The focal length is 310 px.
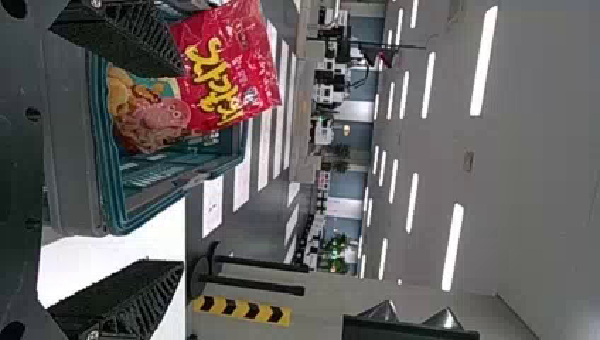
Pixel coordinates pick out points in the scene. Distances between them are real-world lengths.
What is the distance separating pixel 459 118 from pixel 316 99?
5.290 meters

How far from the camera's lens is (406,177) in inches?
280.40

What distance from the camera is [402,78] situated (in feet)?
28.750

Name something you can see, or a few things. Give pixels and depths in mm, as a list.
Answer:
- red bag (220,71): 370 mm

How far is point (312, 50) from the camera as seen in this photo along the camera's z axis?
21.095ft

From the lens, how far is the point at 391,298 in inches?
108.64

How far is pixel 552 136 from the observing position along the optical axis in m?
2.403

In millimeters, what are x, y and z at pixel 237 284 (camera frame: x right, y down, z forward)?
(-496, 908, 2406)

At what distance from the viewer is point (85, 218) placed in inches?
7.88

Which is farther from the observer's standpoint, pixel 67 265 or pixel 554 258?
pixel 554 258

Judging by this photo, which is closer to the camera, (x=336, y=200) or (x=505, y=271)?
(x=505, y=271)

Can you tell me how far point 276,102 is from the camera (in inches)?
18.79

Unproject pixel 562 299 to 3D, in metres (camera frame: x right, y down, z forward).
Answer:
(1.841, 0.920, 2.136)

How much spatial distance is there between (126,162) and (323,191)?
1317.4 centimetres

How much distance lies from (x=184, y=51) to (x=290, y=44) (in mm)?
5561

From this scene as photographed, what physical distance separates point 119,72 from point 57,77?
15.2cm

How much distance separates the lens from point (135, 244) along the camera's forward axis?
0.487 m

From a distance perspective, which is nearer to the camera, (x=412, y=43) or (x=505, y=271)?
(x=505, y=271)
